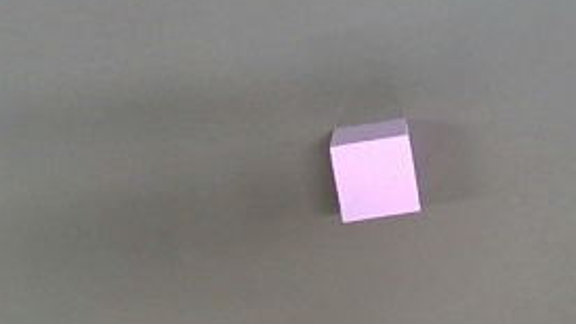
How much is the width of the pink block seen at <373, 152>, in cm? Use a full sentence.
The width of the pink block seen at <373, 152> is 6 centimetres.
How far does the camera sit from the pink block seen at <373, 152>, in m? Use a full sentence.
The estimated depth of the pink block seen at <373, 152> from the camera is 0.61 metres.
